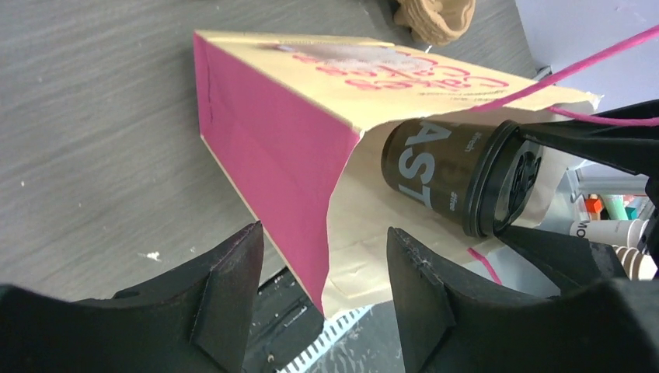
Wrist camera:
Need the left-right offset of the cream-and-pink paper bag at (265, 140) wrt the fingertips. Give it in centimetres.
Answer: left: 3.5 centimetres
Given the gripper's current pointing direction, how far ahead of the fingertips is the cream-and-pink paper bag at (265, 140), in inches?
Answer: 2.6 inches
